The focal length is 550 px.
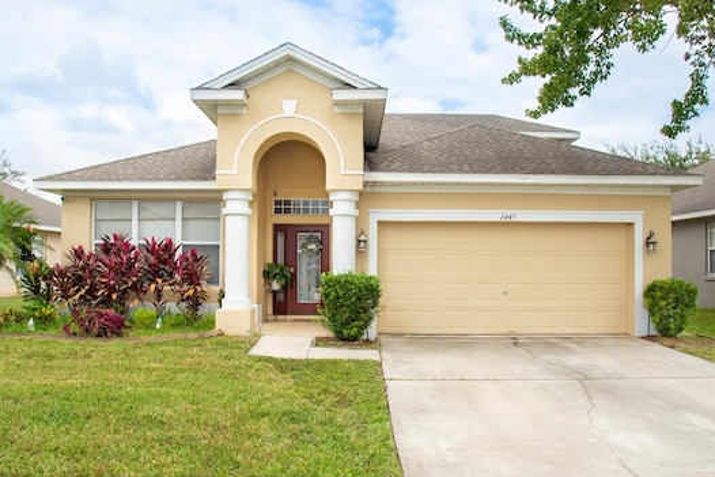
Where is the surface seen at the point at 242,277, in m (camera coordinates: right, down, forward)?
(-2.17, 0.74, 10.35)

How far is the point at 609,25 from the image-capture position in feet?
35.2

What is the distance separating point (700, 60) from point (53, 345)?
1340 centimetres

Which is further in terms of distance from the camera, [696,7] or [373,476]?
[696,7]

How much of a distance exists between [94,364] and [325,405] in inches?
143

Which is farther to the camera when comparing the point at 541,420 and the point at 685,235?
the point at 685,235

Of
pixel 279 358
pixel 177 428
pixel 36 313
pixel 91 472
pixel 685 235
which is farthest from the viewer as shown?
pixel 685 235

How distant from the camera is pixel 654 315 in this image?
419 inches

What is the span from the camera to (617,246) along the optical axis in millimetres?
11175

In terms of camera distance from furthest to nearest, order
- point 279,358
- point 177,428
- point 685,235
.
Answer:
point 685,235 > point 279,358 > point 177,428

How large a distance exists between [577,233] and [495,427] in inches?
257

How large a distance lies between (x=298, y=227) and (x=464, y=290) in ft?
12.7

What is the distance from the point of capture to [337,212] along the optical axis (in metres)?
10.4

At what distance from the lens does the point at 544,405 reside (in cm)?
649

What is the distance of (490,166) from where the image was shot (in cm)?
1095

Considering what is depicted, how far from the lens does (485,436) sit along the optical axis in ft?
18.1

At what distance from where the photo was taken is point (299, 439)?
16.9 ft

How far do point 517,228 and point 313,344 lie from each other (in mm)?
4765

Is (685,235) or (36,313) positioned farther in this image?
(685,235)

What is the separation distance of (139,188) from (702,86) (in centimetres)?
1195

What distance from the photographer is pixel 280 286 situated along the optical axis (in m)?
11.9

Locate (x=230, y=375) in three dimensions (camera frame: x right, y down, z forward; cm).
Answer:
(-168, 181, 728)

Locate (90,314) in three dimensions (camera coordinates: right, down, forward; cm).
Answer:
(-476, 135, 981)
